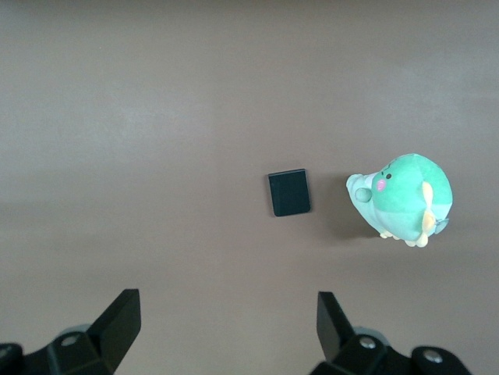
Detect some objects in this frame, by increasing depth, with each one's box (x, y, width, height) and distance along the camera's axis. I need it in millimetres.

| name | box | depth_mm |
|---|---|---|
| teal plush toy | [347, 154, 105, 93] | 406 |
| black square block | [268, 169, 43, 47] | 586 |

